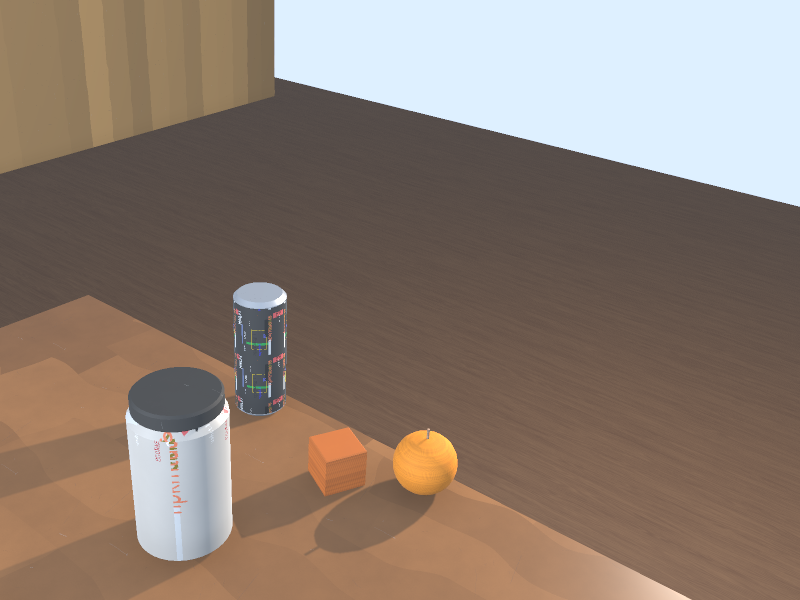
> I'm curious how wide the jar is. (in millimeters) Roughly is fine. Say it as you would aloud.
seventy-six millimetres
> Give an estimate of the overall length of the can. (in millimeters) Roughly is fine. Say it as you would aloud.
one hundred forty millimetres
> How long is the jar in actual size? (in millimeters) Roughly is fine. Say it as you would aloud.
one hundred fifty-six millimetres
> Planning a pinch grasp: is the can narrower than the 77 millimetres finger gap? (yes/no)
yes
> How far is the can seen at column 260, row 348 to the jar seen at column 180, row 462? (in millimeters) Roughly is fine. Say it as you would aloud.
two hundred eleven millimetres
> Figure out whether the jar or the can is nearer the camera.
the jar
> how far away is the cube from the camera in this shot
(in millimeters) Roughly is fine. Say it as you would aloud.
seven hundred thirty millimetres
